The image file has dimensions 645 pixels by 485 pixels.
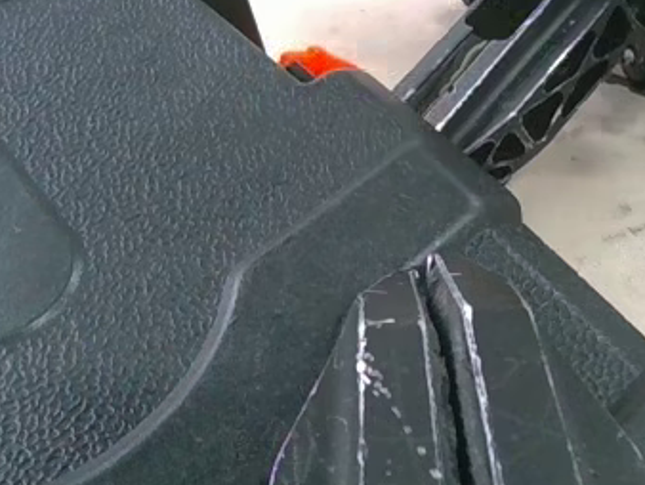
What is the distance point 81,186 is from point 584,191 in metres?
0.106

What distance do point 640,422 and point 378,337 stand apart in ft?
0.153

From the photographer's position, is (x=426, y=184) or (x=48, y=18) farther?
(x=48, y=18)

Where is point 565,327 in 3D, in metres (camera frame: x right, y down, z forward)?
(0.035, 0.012, 0.107)

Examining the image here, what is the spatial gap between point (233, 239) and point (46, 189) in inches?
1.23

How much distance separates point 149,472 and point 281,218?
4.2 centimetres

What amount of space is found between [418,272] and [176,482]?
0.040 metres

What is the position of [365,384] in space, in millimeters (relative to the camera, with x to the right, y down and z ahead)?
(4, 13, 67)

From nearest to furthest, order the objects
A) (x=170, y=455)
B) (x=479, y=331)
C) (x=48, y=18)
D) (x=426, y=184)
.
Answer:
(x=479, y=331) → (x=170, y=455) → (x=426, y=184) → (x=48, y=18)

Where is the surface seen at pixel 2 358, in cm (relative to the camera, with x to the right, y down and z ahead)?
(-4.2, 1.5, 10.2)

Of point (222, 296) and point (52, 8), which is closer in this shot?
point (222, 296)

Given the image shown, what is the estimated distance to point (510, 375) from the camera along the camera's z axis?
67 mm

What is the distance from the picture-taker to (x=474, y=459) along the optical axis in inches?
2.42

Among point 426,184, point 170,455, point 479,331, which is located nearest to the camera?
point 479,331

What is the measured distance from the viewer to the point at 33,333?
4.10 inches

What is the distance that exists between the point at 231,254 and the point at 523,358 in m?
0.053

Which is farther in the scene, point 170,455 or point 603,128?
point 603,128

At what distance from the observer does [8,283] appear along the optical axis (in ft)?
0.355

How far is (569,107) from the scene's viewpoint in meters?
0.160

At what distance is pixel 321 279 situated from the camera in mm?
107

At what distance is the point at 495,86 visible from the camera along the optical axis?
0.506ft

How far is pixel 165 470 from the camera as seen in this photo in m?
0.091

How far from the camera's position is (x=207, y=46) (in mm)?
140
